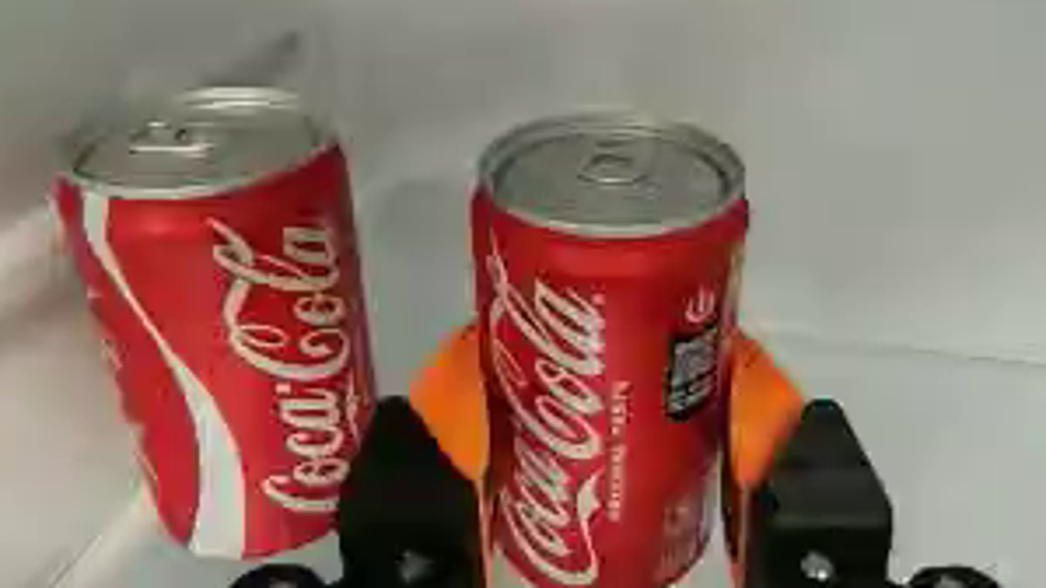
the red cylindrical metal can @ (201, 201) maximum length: 109 millimetres
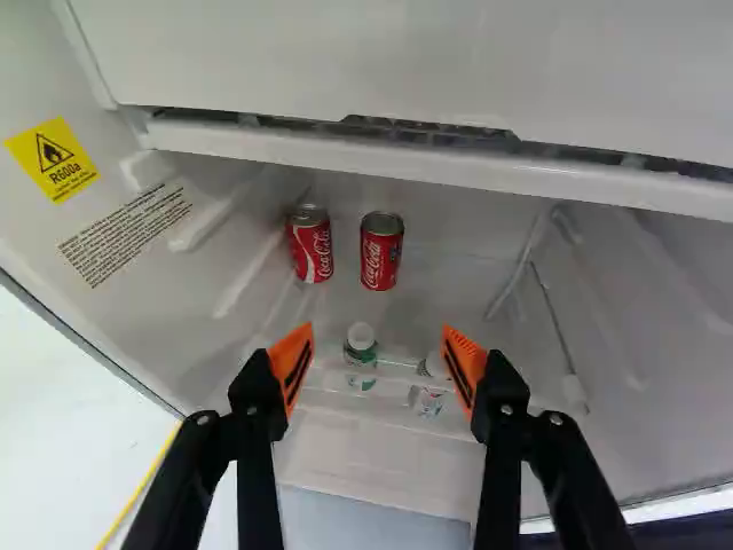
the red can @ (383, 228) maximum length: 110 millimetres
